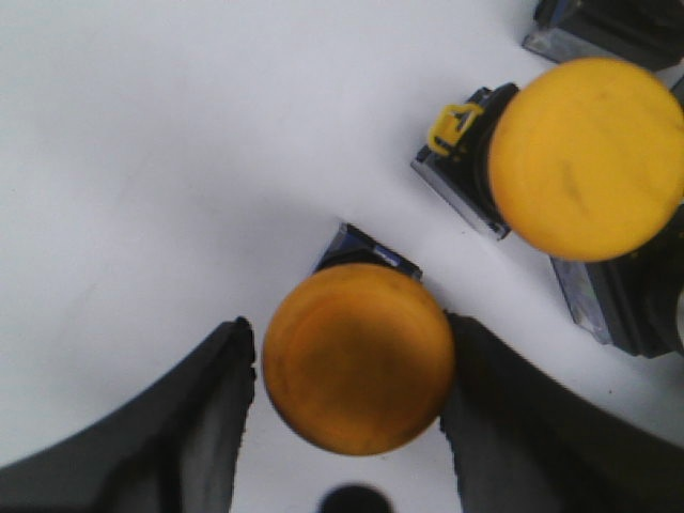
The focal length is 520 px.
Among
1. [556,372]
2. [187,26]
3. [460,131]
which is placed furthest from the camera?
[556,372]

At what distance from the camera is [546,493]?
0.070 m

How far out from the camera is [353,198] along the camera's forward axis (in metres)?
0.176

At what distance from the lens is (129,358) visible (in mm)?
178

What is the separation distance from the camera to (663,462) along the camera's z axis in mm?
65

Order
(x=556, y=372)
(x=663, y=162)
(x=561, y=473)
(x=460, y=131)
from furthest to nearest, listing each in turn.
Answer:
(x=556, y=372) → (x=460, y=131) → (x=663, y=162) → (x=561, y=473)

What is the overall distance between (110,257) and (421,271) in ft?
0.340

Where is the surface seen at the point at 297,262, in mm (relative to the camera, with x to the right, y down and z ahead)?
(-15, 10, 177)

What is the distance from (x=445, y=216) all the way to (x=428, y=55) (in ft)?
0.176

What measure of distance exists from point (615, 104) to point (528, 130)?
1.7cm

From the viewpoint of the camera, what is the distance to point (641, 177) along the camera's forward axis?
106mm

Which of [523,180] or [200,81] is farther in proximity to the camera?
[200,81]

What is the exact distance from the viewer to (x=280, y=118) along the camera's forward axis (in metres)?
0.171

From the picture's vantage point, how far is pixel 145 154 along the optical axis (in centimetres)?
17.0

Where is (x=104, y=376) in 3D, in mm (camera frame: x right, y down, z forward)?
(-81, 49, 178)

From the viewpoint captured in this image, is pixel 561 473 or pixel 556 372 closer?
pixel 561 473

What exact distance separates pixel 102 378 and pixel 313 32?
0.135 metres

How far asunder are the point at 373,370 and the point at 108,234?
110 millimetres

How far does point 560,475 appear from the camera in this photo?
0.068 meters

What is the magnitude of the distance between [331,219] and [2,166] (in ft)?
0.351

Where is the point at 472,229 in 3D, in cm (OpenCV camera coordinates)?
(4.5, -0.1, 18.3)

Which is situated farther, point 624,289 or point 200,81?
point 200,81

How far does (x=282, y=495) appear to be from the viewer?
0.613ft
